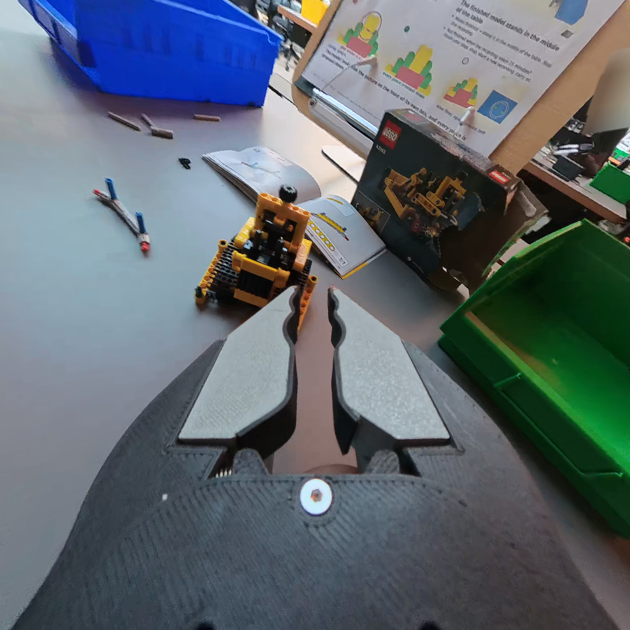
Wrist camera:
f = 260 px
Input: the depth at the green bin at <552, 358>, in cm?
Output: Roughly 30.7cm
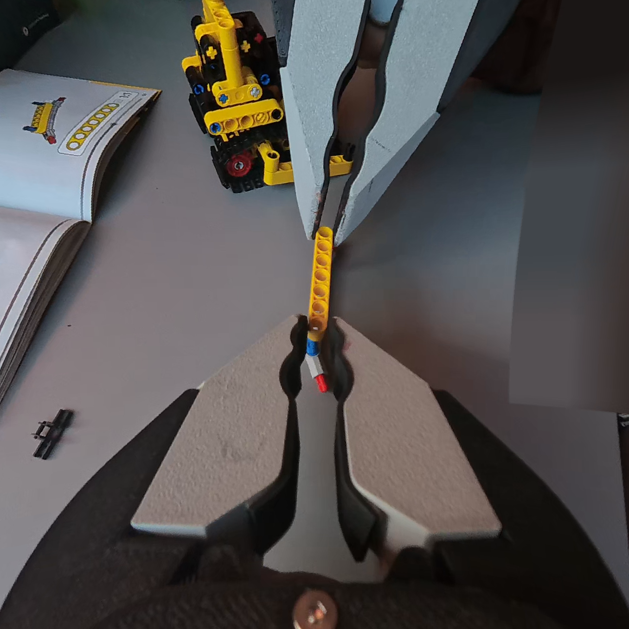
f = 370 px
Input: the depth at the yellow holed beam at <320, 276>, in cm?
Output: Roughly 16.5cm
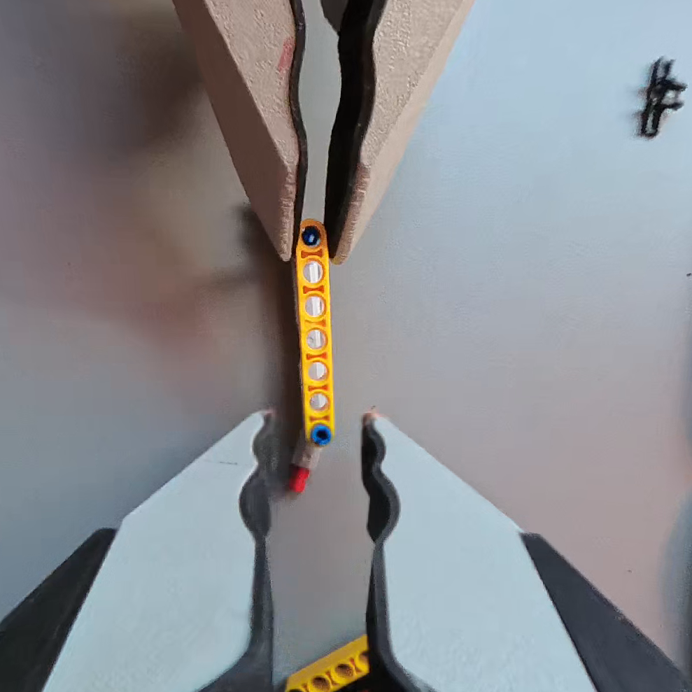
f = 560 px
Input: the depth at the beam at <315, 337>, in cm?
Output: Roughly 14.8cm
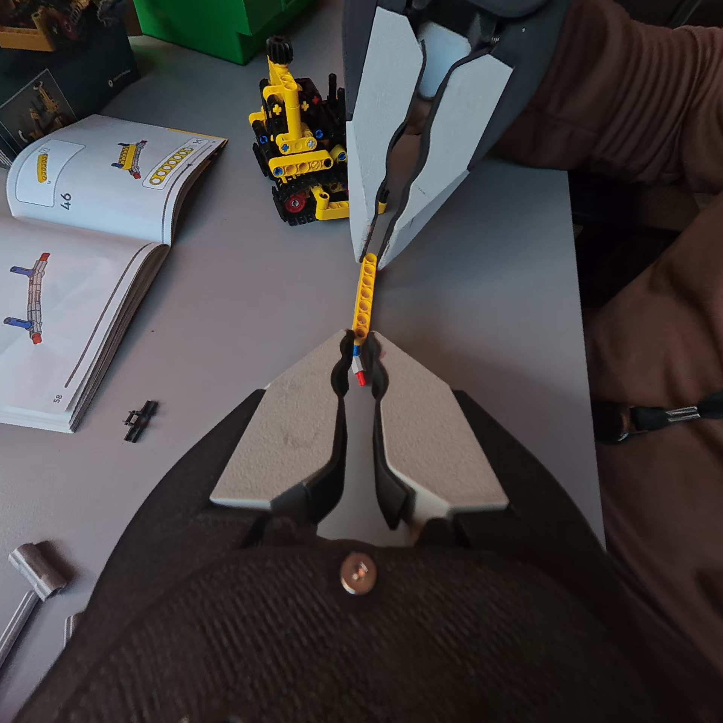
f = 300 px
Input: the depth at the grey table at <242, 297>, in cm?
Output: Roughly 18.9cm
